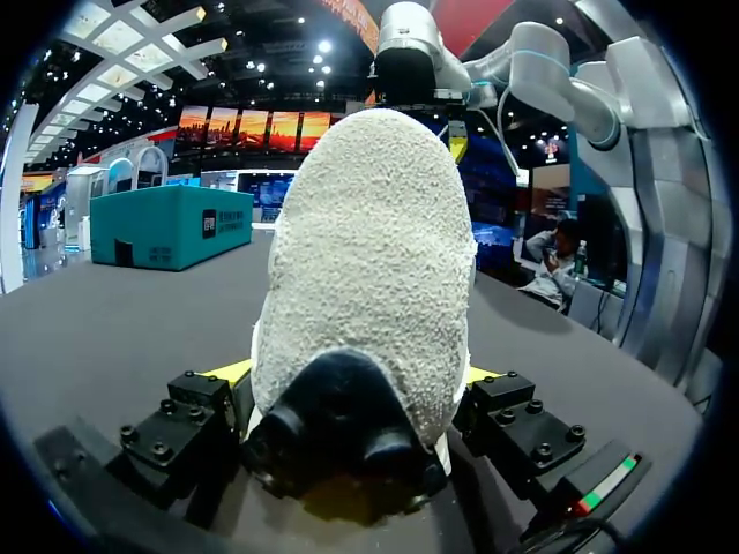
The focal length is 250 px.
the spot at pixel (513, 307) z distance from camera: 31.1 cm
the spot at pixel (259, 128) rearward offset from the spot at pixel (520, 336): 421.2 cm
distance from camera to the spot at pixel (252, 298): 26.1 cm
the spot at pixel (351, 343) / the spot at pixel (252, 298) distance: 24.6 cm
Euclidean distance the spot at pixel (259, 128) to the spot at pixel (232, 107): 97.4 cm
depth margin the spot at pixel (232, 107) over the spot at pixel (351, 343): 404.1 cm
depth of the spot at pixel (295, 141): 470.7 cm
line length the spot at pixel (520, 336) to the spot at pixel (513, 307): 10.9 cm
